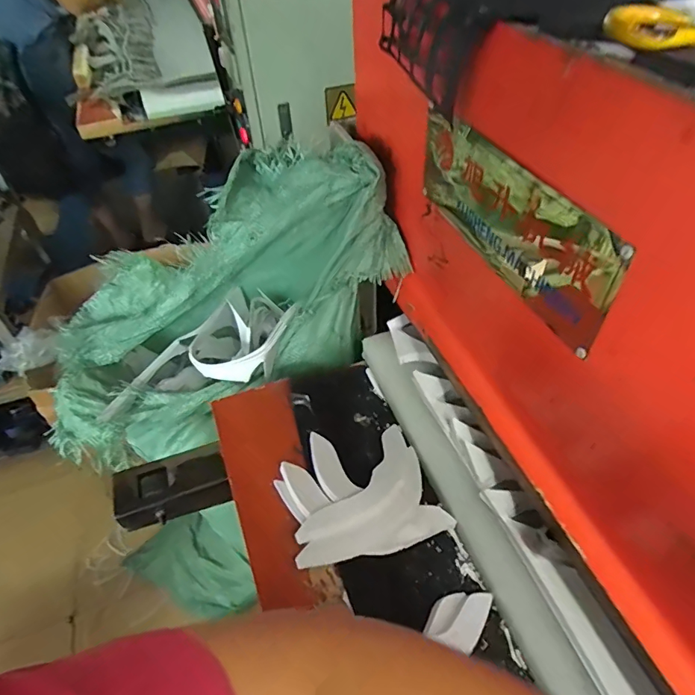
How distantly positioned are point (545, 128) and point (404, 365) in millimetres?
373

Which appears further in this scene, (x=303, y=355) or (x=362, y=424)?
(x=303, y=355)

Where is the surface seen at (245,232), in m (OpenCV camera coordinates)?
(-0.134, -0.152, 0.647)

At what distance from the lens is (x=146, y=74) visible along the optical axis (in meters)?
1.540

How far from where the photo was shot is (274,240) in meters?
0.659

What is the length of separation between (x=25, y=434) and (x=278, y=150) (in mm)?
1366

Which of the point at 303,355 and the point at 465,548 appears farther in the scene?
the point at 303,355

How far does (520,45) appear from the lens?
32.6cm

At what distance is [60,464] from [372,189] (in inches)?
58.20

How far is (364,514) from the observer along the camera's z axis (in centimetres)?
49.5

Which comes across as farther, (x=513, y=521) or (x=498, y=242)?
(x=513, y=521)

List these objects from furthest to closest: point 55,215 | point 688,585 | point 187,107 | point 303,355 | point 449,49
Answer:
point 55,215, point 187,107, point 303,355, point 449,49, point 688,585

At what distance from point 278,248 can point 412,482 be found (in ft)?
1.217

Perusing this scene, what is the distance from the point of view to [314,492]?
0.545 metres

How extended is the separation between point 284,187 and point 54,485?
1.458 meters

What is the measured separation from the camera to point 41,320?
149.3cm

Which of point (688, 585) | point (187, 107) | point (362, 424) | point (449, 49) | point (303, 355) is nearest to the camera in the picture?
point (688, 585)

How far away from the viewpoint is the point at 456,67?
15.47 inches

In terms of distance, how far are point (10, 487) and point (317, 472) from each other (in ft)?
4.807

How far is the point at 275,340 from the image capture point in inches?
26.55

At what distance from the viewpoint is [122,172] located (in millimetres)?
2055

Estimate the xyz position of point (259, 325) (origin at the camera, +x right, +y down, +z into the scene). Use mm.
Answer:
(-143, -36, 794)

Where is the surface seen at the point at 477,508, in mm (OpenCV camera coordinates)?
(139, 173, 513)
